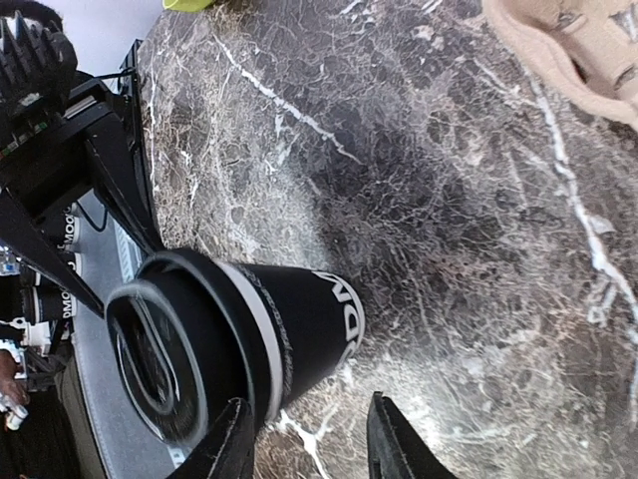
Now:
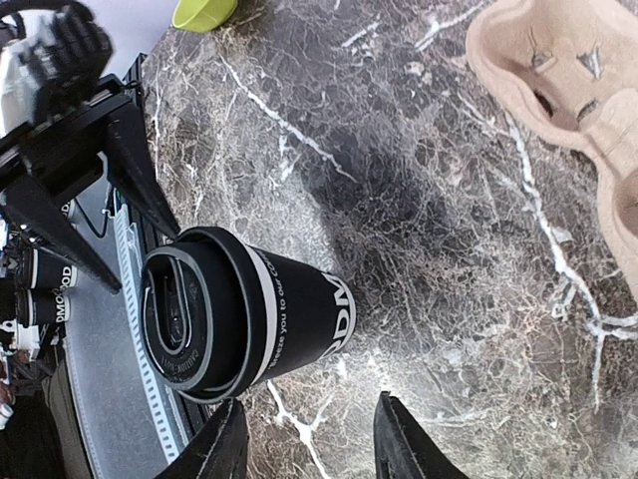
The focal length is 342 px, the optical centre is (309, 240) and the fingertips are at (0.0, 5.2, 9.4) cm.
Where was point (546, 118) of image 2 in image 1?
[582, 83]
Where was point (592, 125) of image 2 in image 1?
[636, 93]
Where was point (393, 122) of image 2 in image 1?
[400, 93]
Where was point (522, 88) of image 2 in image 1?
[553, 47]
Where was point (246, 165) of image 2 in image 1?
[241, 148]
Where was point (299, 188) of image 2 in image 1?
[297, 172]
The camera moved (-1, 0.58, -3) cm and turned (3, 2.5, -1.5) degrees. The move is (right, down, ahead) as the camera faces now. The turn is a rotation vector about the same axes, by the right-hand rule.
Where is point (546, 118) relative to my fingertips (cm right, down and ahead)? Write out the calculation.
In image 1: (582, 83)
Lens distortion: too large to triangulate
Estimated depth ~ 14.1 cm
Right of the camera ~ 12.4 cm
Down from the camera ~ -6.3 cm
From the fingertips = (right, down, depth) - fingertips = (12.4, -6.3, 14.1) - (0.0, 5.2, 9.4) = (12.4, -11.5, 4.7) cm
Between the fingers? no
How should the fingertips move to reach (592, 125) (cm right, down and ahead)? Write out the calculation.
In image 1: (636, 93)
Lens distortion: too large to triangulate
Estimated depth ~ 12.5 cm
Right of the camera ~ 14.3 cm
Down from the camera ~ -5.8 cm
From the fingertips = (right, down, depth) - fingertips = (14.3, -5.8, 12.5) - (0.0, 5.2, 9.4) = (14.3, -11.0, 3.1) cm
Between the fingers? no
